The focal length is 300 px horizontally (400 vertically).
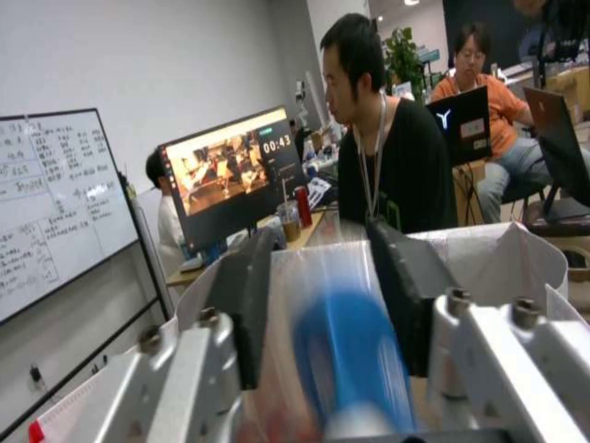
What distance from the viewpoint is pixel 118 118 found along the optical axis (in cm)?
267.6

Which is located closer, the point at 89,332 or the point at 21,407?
the point at 21,407

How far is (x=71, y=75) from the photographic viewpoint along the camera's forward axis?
2.343 metres

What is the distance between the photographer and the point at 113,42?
2.715 metres

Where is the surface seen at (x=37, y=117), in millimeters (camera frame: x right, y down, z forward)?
(-1771, -551, 2052)

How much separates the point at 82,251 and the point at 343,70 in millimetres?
2203

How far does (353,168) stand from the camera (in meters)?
1.196

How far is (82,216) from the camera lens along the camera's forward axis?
7.432 feet

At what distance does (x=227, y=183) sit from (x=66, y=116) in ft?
5.686

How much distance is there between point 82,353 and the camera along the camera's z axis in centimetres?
236.8

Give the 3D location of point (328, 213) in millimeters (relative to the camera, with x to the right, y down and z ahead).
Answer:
(164, -38, 1453)

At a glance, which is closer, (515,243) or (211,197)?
(515,243)

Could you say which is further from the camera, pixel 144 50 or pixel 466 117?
pixel 144 50

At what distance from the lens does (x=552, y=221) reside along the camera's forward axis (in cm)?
154.2

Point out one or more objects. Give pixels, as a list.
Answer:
- cup (350,357)

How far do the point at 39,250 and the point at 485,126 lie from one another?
269.1 centimetres

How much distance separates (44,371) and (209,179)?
6.180ft

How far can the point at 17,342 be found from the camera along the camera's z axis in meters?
1.993
